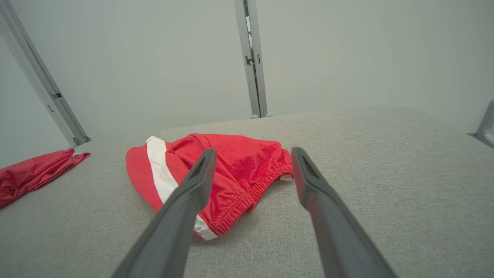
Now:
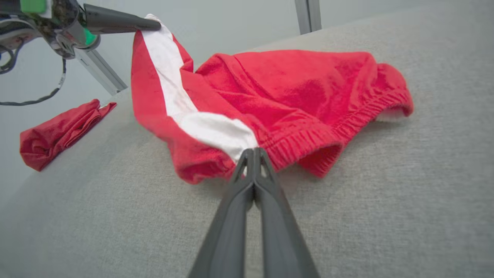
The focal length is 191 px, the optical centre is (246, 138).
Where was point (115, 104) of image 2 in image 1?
[88, 154]
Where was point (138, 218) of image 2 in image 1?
[123, 243]
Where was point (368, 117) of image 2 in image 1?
[274, 178]
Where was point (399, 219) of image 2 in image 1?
[284, 228]
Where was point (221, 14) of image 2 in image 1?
[192, 90]
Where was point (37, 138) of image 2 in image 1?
[8, 178]
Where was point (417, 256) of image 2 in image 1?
[290, 245]
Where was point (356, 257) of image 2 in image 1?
[263, 248]
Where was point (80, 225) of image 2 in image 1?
[60, 254]
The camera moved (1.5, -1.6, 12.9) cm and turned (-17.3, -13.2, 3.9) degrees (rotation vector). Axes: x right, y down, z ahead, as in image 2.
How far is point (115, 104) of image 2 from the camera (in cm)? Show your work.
Same point in image 1: (88, 154)
Lens distortion: small
Without the rotation = (88, 154) rotated by (17.3, 13.2, -3.9) degrees = (149, 105)
Shift in x = 149 − 115 = 34 px
Pixels from centre = 149 − 246 = -97 px
Depth = (focal length × move right − pixels from centre × move ahead) / shift = (191 × 1.5 − (-97) × 12.9) / 34 = (286.5 − (-1251.3)) / 34 = 1537.8 / 34 = 45.2 cm
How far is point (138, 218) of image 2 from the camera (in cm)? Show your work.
Same point in image 1: (123, 243)
Lens distortion: small
Without the rotation = (123, 243) rotated by (17.3, 13.2, -3.9) degrees = (191, 175)
Shift in x = 191 − 138 = 53 px
Pixels from centre = 191 − 246 = -55 px
Depth = (focal length × move right − pixels from centre × move ahead) / shift = (191 × 1.5 − (-55) × 12.9) / 53 = (286.5 − (-709.5)) / 53 = 996 / 53 = 18.8 cm
